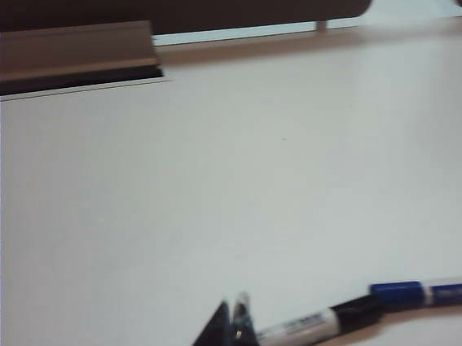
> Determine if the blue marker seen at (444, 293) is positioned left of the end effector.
no
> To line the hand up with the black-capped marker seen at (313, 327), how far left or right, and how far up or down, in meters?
right by 0.034; down by 0.101
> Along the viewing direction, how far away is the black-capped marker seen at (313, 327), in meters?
0.210
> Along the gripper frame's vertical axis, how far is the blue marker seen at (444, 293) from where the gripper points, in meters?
down by 0.098
